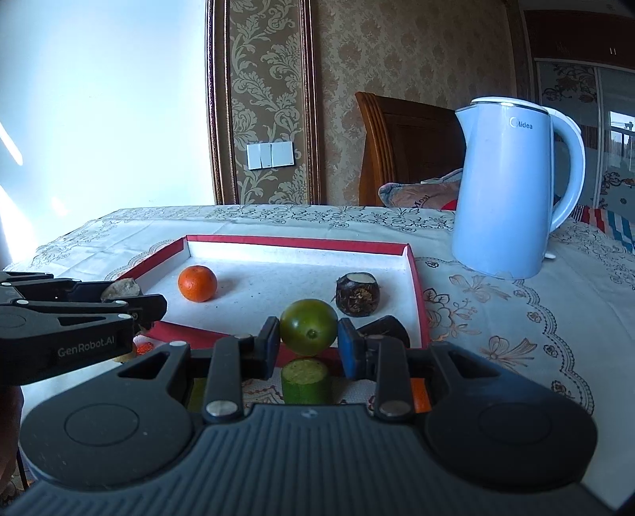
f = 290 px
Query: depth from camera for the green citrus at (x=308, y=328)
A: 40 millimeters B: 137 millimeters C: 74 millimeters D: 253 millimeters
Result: B: 137 millimeters
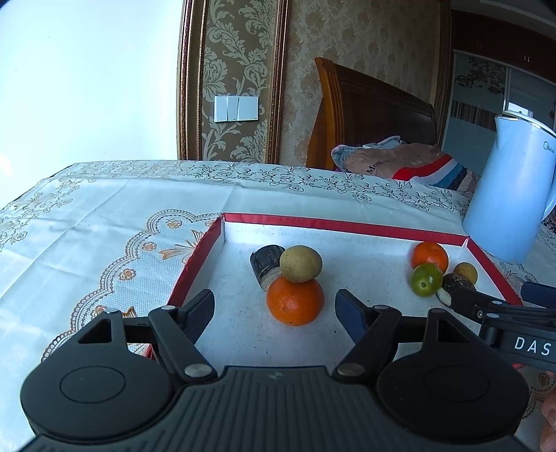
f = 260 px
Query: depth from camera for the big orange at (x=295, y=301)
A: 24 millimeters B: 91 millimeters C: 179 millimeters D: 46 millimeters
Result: C: 179 millimeters
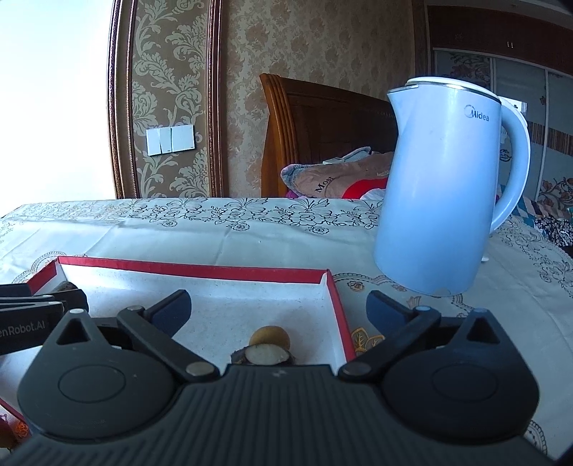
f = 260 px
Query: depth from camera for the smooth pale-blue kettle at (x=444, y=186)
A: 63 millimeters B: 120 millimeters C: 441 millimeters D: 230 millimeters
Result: D: 230 millimeters
